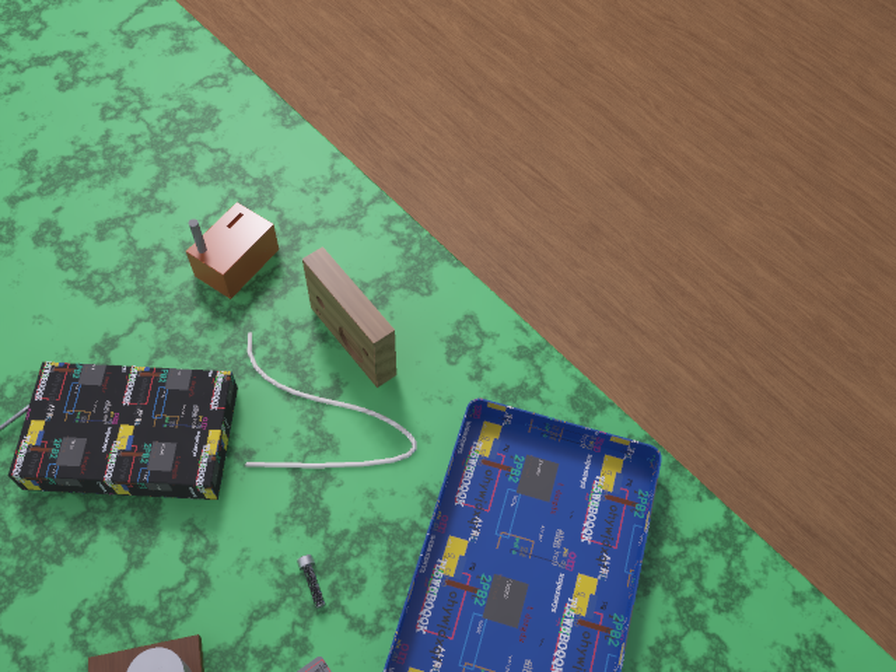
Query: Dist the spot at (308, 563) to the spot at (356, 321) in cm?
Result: 18.7
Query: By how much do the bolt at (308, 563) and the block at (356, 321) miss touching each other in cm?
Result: 15.2
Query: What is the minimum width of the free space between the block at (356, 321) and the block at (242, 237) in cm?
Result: 6.3
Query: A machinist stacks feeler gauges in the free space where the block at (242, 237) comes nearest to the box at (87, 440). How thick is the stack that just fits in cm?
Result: 8.7
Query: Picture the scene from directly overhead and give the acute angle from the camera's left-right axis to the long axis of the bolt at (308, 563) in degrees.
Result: 68
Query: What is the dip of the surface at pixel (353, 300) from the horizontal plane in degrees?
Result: 0
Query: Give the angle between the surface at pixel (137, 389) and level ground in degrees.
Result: 0
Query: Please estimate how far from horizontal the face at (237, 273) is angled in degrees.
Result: 89
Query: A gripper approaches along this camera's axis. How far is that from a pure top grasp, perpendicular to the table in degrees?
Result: 31
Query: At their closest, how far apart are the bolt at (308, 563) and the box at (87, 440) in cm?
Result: 8.2
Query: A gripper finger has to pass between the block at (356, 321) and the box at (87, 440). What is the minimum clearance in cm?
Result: 9.2
